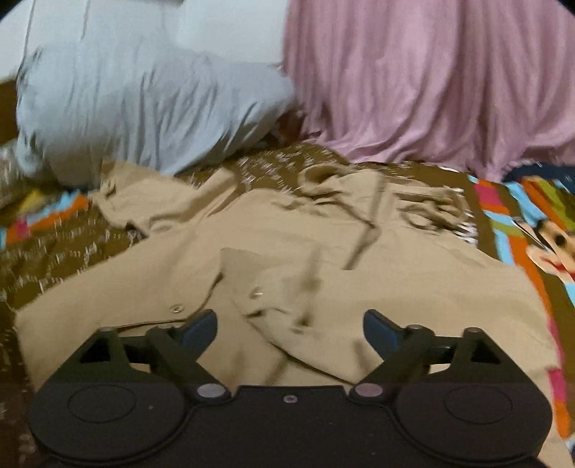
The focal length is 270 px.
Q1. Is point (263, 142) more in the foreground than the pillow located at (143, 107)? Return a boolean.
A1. False

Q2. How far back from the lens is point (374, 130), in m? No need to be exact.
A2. Around 0.84 m.

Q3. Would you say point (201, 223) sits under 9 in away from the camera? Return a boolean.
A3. False

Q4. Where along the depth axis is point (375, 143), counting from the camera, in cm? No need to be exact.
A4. Around 81 cm.

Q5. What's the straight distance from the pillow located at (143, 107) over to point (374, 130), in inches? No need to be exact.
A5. Around 29 in.

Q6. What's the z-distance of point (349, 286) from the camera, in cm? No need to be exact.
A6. Around 30 cm.

